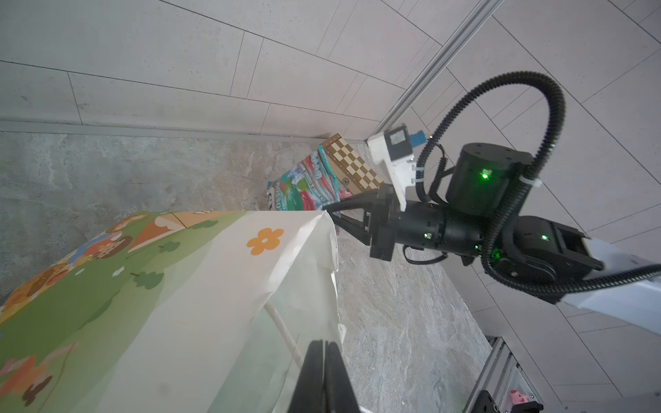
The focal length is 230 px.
| depth order point (345, 278) vs point (453, 89) - farther | point (453, 89) |
| point (539, 110) depth from viewpoint | 22.3 inches |
| lens-to-point (462, 19) distance | 24.2 inches |
| shallower of point (214, 27) and point (536, 394) | point (214, 27) |
| camera-to-point (176, 83) distance | 16.1 inches |
| estimated 3D distance, point (539, 110) to point (453, 89) | 8.5 inches |
